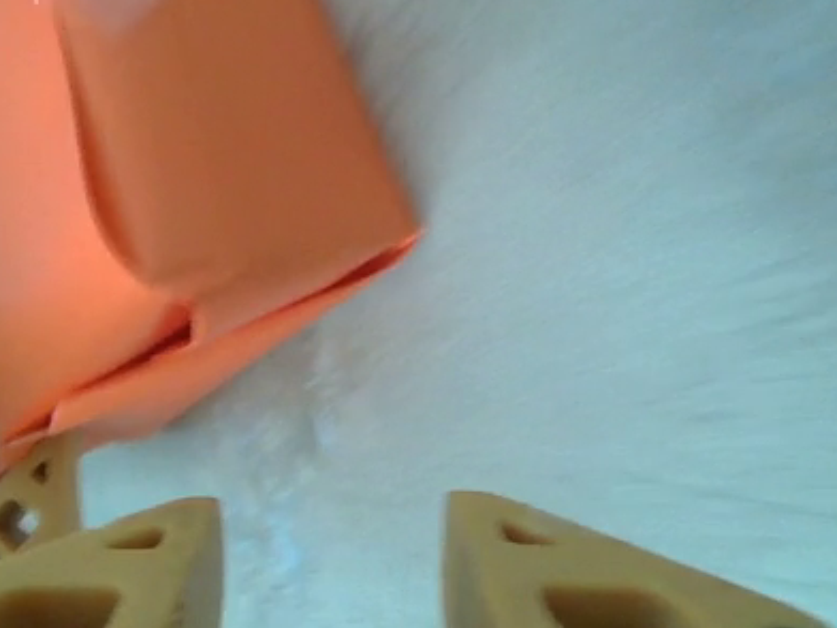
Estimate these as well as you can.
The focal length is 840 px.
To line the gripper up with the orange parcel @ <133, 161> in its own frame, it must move 0.017 metres up.
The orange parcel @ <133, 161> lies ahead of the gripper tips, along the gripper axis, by 0.068 metres.
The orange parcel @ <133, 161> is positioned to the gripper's left.
